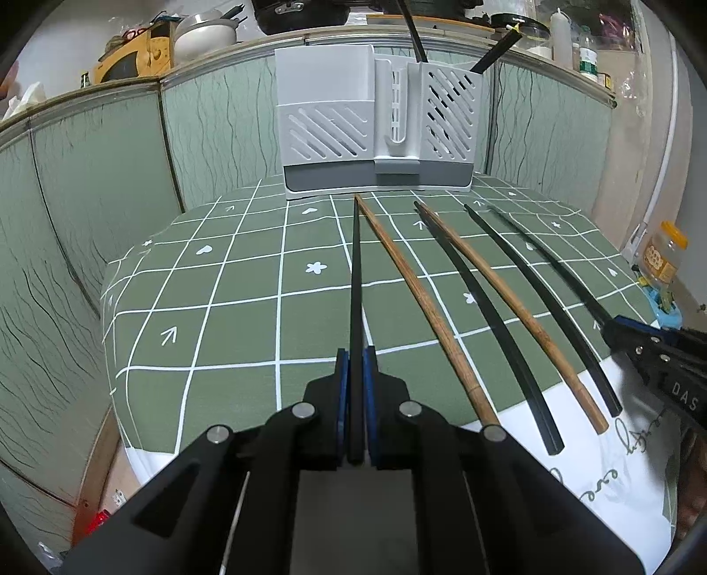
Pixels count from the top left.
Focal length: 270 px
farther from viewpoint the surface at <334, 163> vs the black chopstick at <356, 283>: the surface at <334, 163>
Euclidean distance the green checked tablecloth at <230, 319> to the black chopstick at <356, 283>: 81 millimetres
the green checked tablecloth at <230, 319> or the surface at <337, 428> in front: the surface at <337, 428>
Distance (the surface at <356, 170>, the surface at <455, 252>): 158 millimetres
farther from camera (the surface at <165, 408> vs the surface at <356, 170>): the surface at <356, 170>
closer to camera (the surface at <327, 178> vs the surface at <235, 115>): the surface at <327, 178>
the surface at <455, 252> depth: 201 millimetres
